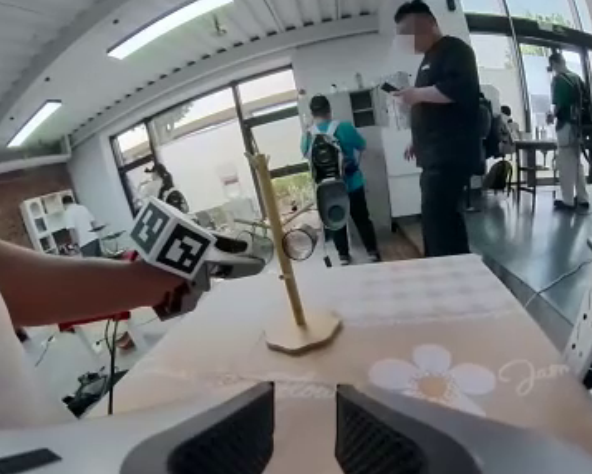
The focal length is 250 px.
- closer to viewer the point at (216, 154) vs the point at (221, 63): the point at (221, 63)
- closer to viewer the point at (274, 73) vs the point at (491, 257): the point at (491, 257)
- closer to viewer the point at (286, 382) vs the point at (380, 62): the point at (286, 382)
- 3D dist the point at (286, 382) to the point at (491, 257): 1.99 m
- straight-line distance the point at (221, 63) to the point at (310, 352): 3.94 m
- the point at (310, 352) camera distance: 0.41 m
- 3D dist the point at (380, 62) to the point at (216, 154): 2.64 m
